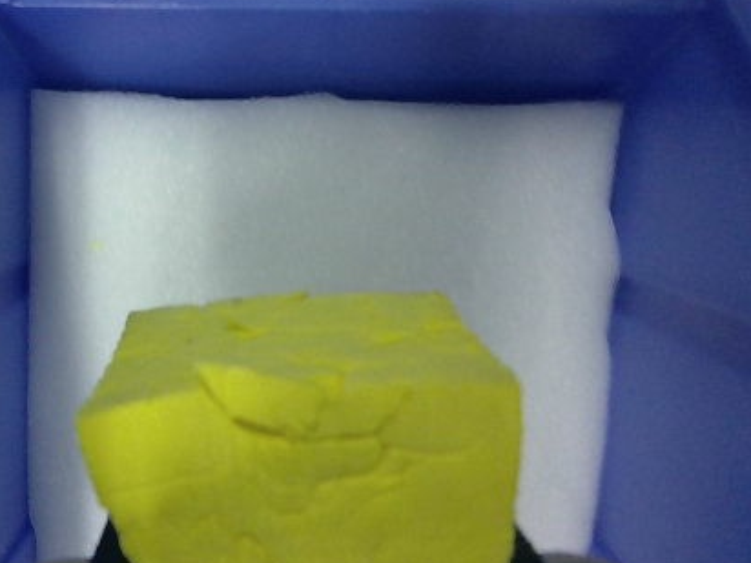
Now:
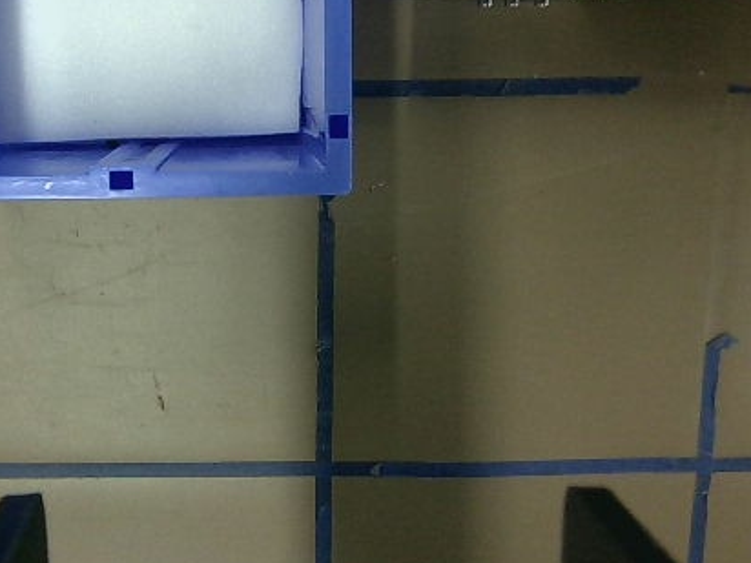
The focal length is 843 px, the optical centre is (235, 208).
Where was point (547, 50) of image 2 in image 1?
out of view
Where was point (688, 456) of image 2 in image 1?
out of view
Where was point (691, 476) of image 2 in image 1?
out of view
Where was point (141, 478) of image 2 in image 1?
out of view
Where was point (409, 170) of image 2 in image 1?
out of view
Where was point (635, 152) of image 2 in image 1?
out of view
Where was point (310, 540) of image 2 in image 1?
out of view
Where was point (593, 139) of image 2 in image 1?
out of view
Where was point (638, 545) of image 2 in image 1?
on the gripper
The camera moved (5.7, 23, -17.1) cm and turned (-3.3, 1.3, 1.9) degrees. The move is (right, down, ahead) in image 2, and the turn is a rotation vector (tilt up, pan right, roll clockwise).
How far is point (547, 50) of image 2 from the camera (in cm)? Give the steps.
In image 1: out of view, so can't triangulate
Depth: about 48.5 cm
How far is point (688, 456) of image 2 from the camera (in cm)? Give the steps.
In image 1: out of view, so can't triangulate
Depth: about 52.1 cm
